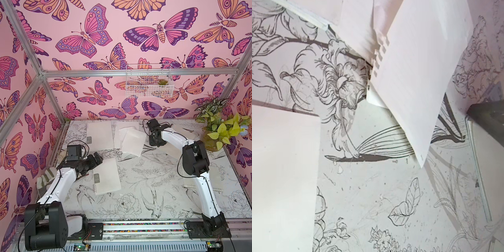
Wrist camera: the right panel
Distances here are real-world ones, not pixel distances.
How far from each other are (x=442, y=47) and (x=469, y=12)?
3.92 inches

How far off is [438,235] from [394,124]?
0.555 ft

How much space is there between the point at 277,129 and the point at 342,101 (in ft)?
0.261

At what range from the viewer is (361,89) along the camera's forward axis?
0.282m

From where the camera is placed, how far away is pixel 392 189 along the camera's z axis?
32.7 cm

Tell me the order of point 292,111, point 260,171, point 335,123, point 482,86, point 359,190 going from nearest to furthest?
point 260,171 → point 292,111 → point 335,123 → point 359,190 → point 482,86

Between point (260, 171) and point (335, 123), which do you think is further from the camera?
point (335, 123)

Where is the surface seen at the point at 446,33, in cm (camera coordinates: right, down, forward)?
(7.7, -11.0, 40.5)

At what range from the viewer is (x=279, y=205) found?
19.9 cm

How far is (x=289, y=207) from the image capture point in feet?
0.681

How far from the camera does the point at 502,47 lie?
0.572 m

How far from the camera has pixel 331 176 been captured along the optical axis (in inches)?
9.87

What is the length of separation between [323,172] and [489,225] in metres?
0.388

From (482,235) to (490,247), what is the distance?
4.2 cm

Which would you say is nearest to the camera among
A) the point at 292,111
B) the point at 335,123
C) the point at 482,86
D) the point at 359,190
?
the point at 292,111

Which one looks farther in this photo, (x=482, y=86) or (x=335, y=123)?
(x=482, y=86)

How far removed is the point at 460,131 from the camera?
45.7 centimetres

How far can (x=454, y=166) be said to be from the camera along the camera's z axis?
445mm

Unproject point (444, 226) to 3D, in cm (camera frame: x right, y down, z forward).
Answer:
(7.9, 12.7, 42.3)

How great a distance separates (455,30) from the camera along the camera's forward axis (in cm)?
42.3

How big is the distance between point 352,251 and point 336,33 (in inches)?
7.77

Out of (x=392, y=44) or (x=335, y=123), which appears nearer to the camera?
(x=335, y=123)

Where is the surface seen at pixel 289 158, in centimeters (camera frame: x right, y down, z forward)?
(-6.8, 2.5, 20.7)
